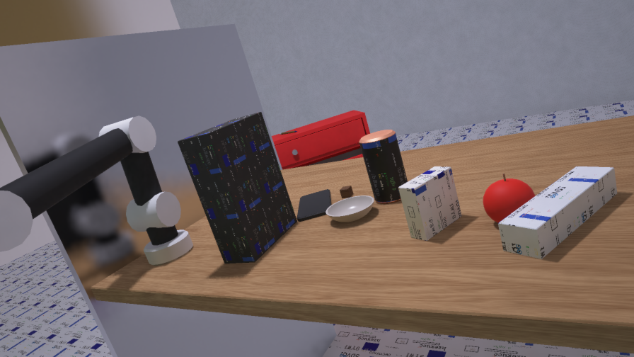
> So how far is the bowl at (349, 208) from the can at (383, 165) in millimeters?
~104 millimetres
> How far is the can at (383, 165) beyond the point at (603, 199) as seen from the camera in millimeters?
~201 millimetres
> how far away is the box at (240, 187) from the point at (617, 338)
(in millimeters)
~503 millimetres
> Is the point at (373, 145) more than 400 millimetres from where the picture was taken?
Yes
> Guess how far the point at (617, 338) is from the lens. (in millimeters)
~340 millimetres
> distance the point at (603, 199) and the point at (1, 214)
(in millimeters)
~707 millimetres
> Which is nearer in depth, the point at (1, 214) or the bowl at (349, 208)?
The point at (1, 214)
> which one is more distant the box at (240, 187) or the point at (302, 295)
The box at (240, 187)
